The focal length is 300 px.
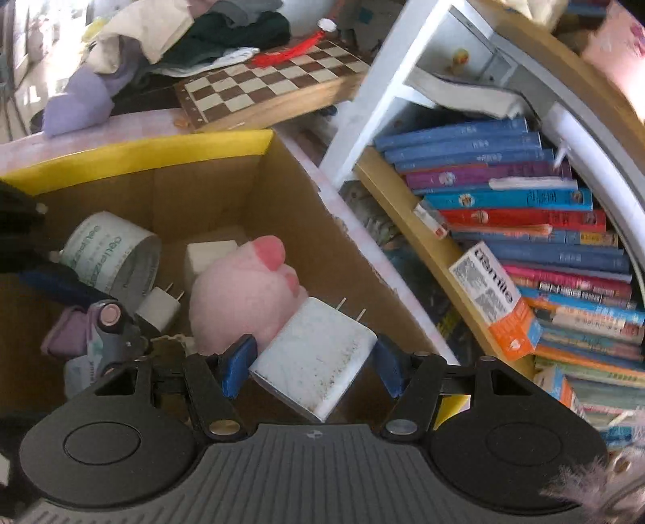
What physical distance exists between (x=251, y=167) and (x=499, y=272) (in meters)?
0.301

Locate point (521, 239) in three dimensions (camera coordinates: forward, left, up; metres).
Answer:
(0.302, -0.254, 0.036)

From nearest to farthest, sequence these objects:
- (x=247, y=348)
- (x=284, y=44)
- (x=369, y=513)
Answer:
(x=369, y=513), (x=247, y=348), (x=284, y=44)

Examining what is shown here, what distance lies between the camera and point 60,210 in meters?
0.153

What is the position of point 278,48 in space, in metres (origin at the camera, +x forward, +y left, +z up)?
(0.392, 0.055, 0.357)

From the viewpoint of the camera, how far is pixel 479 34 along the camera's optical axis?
0.990 ft

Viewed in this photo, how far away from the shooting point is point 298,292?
18.9cm

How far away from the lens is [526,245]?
29.9cm

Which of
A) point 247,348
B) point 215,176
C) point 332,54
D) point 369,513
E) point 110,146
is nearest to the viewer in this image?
point 369,513

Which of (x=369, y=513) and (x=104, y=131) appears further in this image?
(x=104, y=131)

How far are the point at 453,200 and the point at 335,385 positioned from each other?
335mm

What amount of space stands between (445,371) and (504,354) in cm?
29.6

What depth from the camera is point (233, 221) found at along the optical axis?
0.294 metres

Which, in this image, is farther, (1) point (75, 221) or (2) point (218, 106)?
(2) point (218, 106)

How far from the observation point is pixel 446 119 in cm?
36.3

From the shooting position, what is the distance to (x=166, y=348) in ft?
0.591

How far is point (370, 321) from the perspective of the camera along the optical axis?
18.9cm

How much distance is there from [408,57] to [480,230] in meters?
0.228

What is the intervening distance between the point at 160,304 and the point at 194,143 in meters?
0.119

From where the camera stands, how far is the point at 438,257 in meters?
0.347

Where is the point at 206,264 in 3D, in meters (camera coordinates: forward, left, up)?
(0.205, 0.076, 0.003)

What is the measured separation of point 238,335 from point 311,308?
0.045 metres

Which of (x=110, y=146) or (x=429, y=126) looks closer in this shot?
(x=110, y=146)
